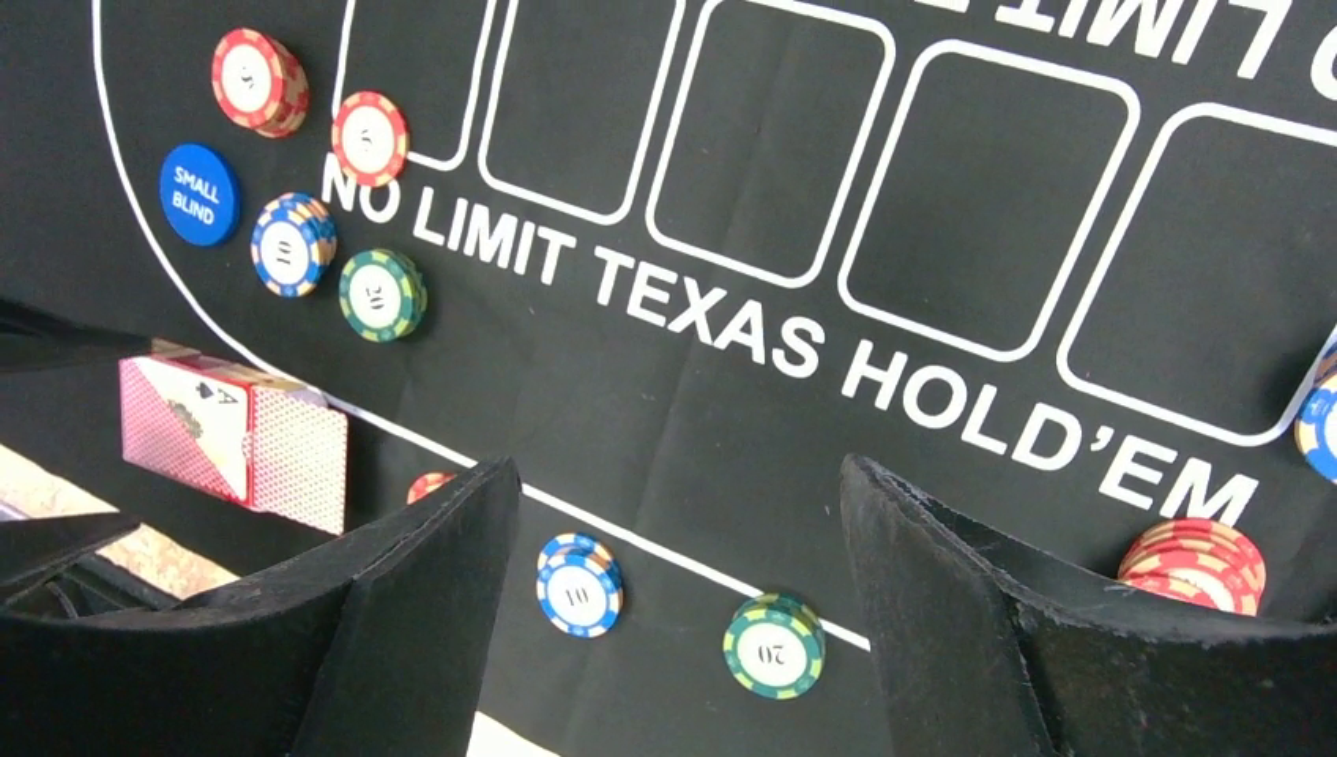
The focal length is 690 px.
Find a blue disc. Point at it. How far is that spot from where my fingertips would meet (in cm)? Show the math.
Where the fingertips would meet: at (672, 509), depth ~ 14.8 cm
Blue disc: at (197, 180), depth ~ 33.2 cm
Forward = object depth - fingertip depth = 33.2 - 14.8 = 18.4 cm
Right of the fingertips ~ -23.5 cm
Down from the fingertips ~ -12.8 cm
Distance = sqrt(forward**2 + right**2 + down**2) = sqrt(18.4**2 + (-23.5)**2 + (-12.8)**2) = 32.5 cm
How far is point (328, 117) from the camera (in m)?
0.306
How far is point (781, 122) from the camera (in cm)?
24.6
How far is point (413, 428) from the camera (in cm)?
32.5
